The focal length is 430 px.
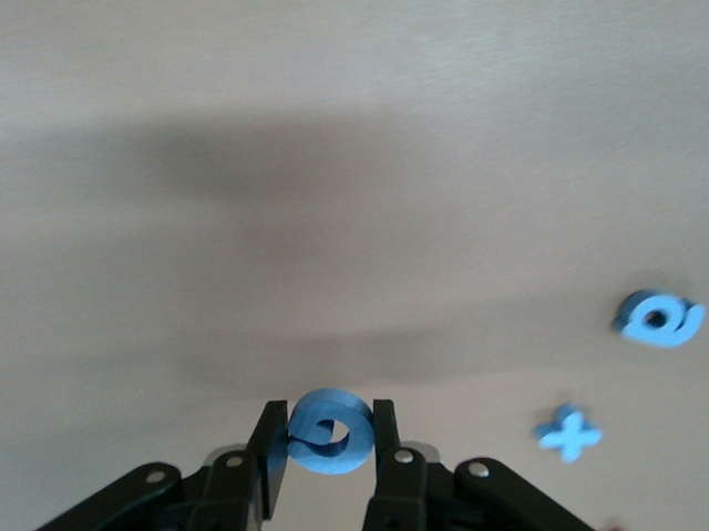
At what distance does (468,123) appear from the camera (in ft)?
0.548

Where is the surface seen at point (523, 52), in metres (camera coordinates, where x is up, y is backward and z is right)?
(0.080, -0.159, 0.062)

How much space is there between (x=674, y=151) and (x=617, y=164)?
23 millimetres

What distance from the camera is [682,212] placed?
181 millimetres

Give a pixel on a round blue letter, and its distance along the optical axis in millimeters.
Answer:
[327,433], 155 millimeters

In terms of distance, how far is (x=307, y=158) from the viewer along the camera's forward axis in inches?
6.73

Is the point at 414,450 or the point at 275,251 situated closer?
the point at 414,450

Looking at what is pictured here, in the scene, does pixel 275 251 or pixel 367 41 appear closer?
pixel 367 41

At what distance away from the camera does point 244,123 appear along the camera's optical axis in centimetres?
16.6

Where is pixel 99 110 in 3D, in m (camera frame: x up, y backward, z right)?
(0.061, -0.163, -0.099)

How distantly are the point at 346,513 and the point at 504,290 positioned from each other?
0.501 ft

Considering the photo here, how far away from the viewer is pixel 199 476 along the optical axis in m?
0.117

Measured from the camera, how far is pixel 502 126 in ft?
0.550

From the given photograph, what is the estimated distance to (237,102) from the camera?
0.163 m

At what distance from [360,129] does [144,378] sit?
154mm

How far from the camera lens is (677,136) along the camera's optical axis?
170 mm

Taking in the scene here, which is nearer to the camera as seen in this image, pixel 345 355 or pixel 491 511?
pixel 491 511

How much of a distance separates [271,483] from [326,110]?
132mm
